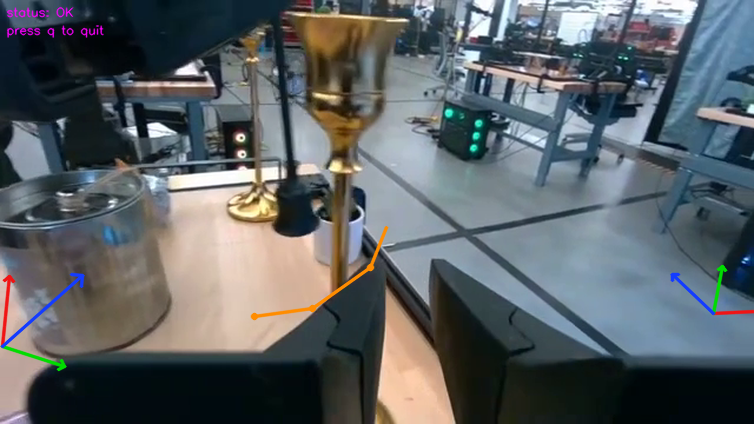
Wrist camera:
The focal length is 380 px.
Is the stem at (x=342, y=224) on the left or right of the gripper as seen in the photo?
left
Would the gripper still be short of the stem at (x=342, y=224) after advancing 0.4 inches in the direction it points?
yes
